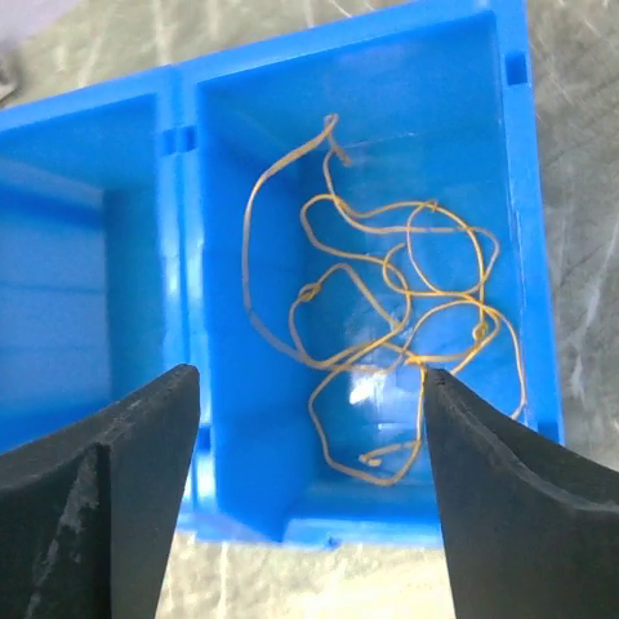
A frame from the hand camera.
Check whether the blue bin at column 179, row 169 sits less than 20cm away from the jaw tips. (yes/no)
Yes
